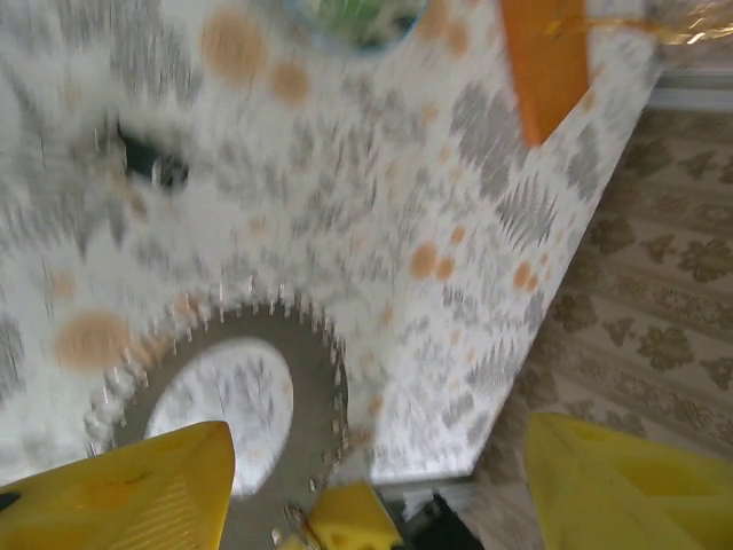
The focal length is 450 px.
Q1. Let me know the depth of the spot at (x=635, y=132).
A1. 30 inches

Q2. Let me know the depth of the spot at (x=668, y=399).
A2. 24 inches

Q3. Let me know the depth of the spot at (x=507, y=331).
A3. 25 inches

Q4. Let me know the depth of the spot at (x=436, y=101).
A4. 15 inches

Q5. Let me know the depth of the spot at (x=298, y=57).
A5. 11 inches

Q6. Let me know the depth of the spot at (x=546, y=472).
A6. 3 inches

